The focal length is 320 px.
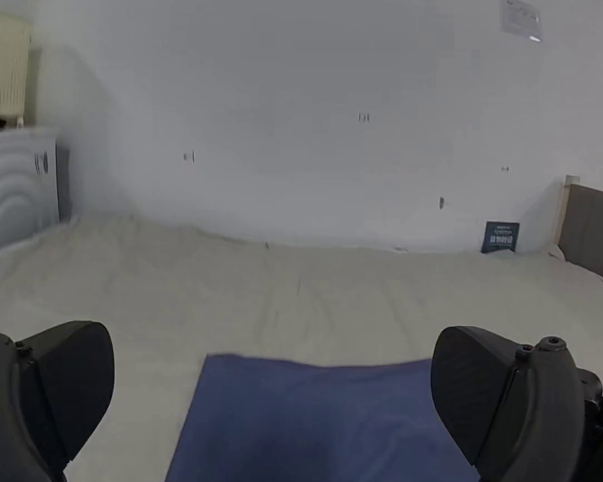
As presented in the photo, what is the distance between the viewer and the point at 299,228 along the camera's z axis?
1.195 meters

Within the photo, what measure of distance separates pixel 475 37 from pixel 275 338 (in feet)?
4.039

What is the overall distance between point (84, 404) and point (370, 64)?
3.858 feet

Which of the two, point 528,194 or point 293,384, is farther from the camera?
point 528,194

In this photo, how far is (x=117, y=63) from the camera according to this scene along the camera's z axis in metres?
1.004

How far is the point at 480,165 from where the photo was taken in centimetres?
109.4

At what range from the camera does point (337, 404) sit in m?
0.450

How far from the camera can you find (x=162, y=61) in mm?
1002

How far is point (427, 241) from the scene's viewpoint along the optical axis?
1198mm

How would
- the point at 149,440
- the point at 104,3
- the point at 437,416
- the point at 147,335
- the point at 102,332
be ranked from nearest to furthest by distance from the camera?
1. the point at 102,332
2. the point at 149,440
3. the point at 437,416
4. the point at 147,335
5. the point at 104,3

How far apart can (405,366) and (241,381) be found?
283 millimetres

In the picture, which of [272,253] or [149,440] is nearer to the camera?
[149,440]

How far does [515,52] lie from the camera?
3.053 feet

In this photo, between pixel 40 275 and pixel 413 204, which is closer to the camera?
pixel 40 275

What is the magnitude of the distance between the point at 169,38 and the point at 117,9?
1.070 ft

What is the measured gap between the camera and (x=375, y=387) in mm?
487

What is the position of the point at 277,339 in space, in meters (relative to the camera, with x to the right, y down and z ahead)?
(-0.043, 0.191, 0.595)

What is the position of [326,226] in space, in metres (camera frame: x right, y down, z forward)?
(0.093, -0.055, 1.189)

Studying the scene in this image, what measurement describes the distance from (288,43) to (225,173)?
0.541 meters

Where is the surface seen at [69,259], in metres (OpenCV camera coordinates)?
(-0.621, 0.080, 0.712)

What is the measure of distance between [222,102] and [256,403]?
995 mm

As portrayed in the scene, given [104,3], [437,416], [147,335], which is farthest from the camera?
[104,3]

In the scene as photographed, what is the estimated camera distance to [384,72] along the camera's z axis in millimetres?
995
